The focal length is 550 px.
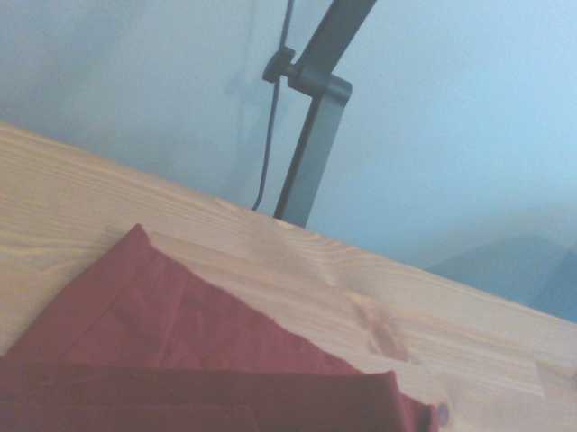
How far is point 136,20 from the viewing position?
527 mm

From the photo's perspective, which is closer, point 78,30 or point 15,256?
point 15,256

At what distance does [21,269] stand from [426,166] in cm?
51.1

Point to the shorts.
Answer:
(180, 360)

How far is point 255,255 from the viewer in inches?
14.04

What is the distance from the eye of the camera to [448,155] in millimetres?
666

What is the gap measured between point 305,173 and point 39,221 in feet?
0.751

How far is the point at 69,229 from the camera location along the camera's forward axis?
30.2cm

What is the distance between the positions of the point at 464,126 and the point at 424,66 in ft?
0.334

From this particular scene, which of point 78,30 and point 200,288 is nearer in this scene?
point 200,288

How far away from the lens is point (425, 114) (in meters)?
0.619

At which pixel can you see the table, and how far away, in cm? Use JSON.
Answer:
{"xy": [297, 270], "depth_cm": 37.0}

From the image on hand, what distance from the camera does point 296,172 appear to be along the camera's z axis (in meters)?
0.463

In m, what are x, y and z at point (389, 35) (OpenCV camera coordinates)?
(0.101, -0.180, 0.546)

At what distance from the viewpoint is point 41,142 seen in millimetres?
321

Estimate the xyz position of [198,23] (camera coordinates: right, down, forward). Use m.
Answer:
(-0.087, -0.187, 0.534)

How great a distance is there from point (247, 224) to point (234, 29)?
0.255 meters

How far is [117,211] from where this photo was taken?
32.2 centimetres
